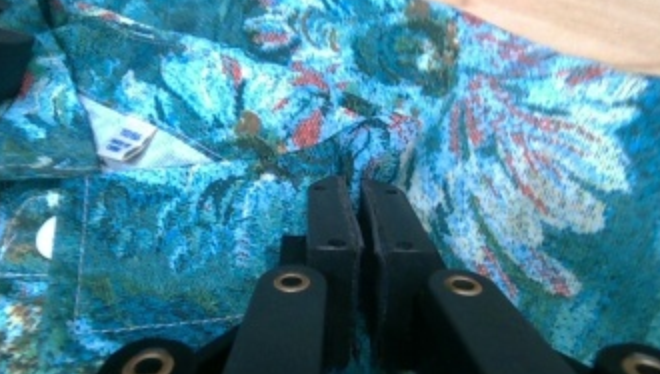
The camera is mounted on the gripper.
Q1. Quick one: depth of the point at x=465, y=93? In centimeters, please. A rough figure will do. Format: JSON
A1. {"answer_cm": 12}

Q2. Quick one: depth of the point at x=615, y=317? In centimeters, please. A rough figure will do. Format: JSON
A2. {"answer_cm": 10}

Q3. Quick one: depth of the point at x=85, y=73? In centimeters, please. A rough figure will do. Format: JSON
A3. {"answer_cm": 14}

Q4. Quick one: depth of the point at x=347, y=277? In centimeters, please. A rough figure will do. Format: JSON
A4. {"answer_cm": 7}

Q5. Quick one: depth of the point at x=457, y=275? In centimeters, please. A rough figure will do. Format: JSON
A5. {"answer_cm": 7}

Q6. Quick one: depth of the point at x=445, y=137? In centimeters, please. A rough figure will do. Format: JSON
A6. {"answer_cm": 12}

